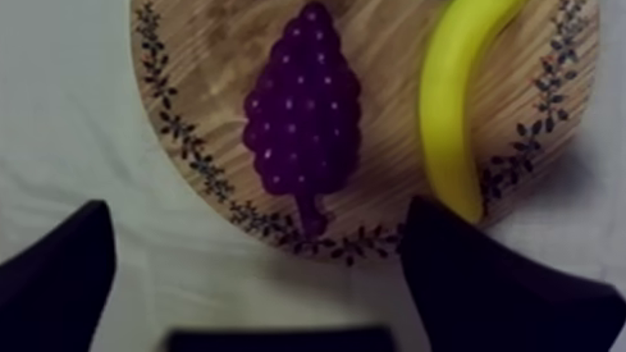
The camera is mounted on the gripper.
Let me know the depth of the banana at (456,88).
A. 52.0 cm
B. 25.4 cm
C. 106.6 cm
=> B. 25.4 cm
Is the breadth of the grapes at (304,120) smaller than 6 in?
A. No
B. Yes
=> B. Yes
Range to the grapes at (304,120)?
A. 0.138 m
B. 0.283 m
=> B. 0.283 m
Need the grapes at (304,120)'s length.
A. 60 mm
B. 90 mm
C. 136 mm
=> C. 136 mm
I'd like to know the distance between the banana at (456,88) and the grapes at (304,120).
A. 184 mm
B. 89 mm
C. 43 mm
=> B. 89 mm
